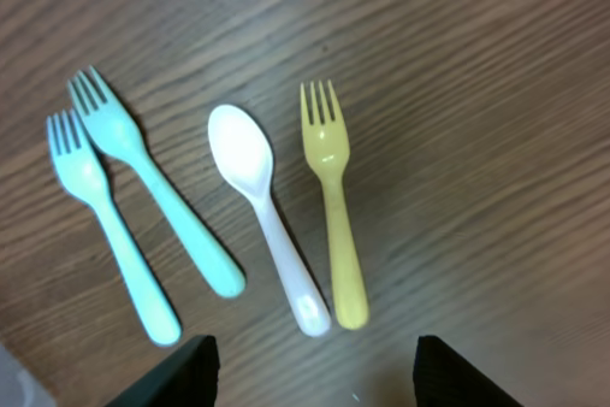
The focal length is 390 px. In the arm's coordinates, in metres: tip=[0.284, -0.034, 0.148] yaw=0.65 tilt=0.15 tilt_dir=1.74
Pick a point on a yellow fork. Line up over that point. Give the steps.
Yellow fork: at (325, 134)
Spot straight below the gripper: (293, 197)
Gap right in the image ~ 0.018 m
Gap up in the image ~ 0.040 m
Image right, in the arm's axes = (cos(yaw), sin(yaw)) = (cos(0.65), sin(0.65)) = (0.796, 0.605)
Image up, in the arm's axes = (-sin(yaw), cos(yaw)) = (-0.605, 0.796)
Move = gap right * image right + gap up * image up = 0.018 * (0.796, 0.605) + 0.040 * (-0.605, 0.796) = (-0.010, 0.043) m
Target = tip + move = (0.284, -0.034) + (-0.010, 0.043) = (0.274, 0.009) m
Distance to move = sqrt((-0.010)**2 + 0.043**2) = 0.044 m
Lined up before the move (within 0.02 m)? 0.044 >= 0.02, so no
